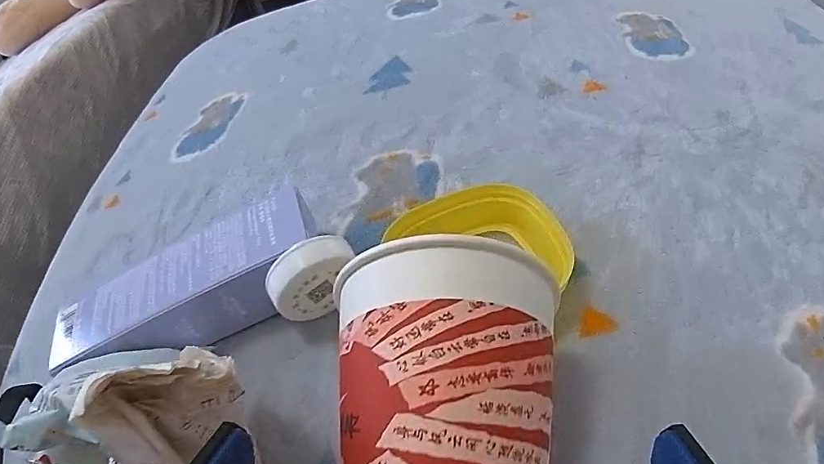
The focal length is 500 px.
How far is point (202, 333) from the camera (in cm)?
20.5
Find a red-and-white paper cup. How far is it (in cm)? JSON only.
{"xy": [447, 321], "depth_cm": 12.2}
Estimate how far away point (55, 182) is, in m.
0.640
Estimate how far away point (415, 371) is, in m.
0.118
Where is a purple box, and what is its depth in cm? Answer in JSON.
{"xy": [198, 292], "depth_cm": 19.0}
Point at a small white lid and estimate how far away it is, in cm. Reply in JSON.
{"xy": [301, 277], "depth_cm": 18.5}
